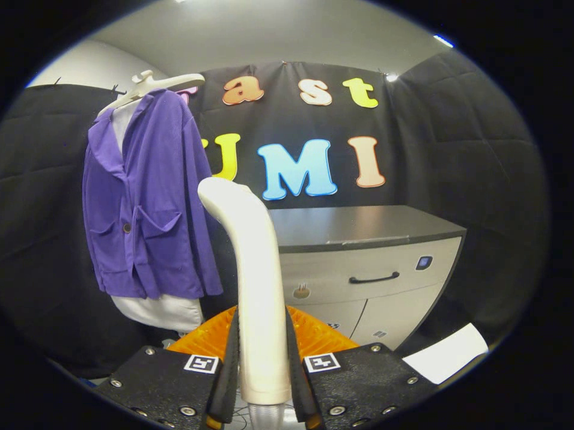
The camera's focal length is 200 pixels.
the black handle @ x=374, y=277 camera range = 14.1 inches
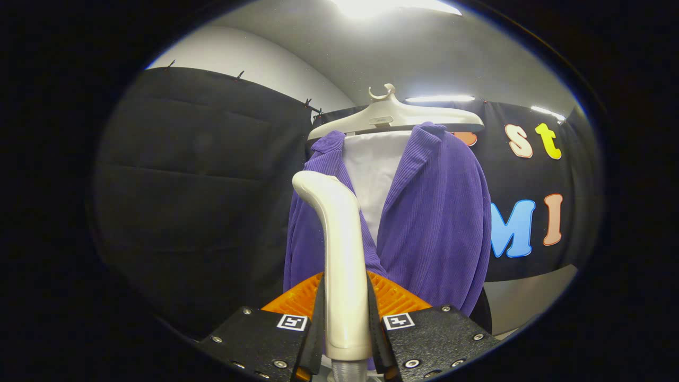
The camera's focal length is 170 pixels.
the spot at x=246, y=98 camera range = 28.1 inches
